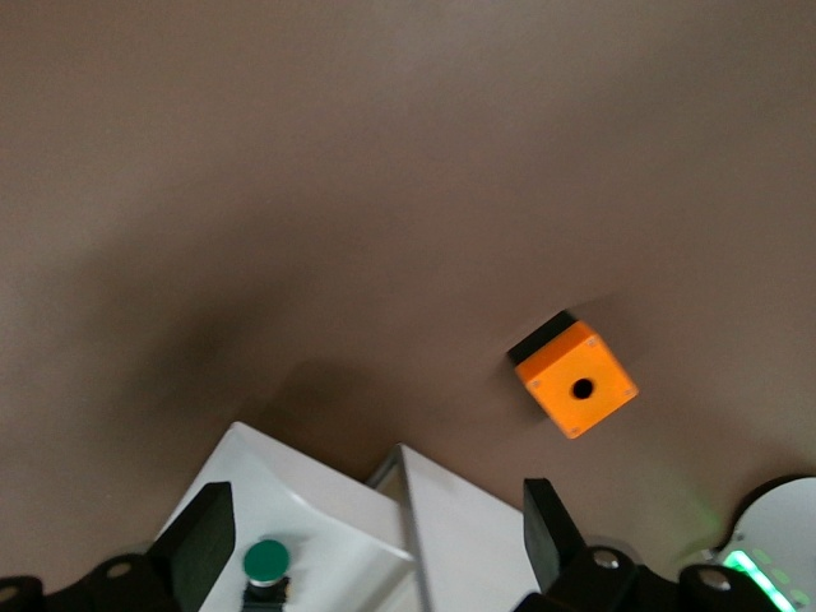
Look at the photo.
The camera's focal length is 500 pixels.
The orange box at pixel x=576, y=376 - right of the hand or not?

yes

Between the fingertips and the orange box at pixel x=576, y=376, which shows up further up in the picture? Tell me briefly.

In the picture, the orange box at pixel x=576, y=376 appears further up.

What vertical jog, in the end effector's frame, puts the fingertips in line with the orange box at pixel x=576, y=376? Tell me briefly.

It's 1.1 in down in the gripper's frame.

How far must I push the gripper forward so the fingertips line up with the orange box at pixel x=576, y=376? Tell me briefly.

Looks like 10.0 in.

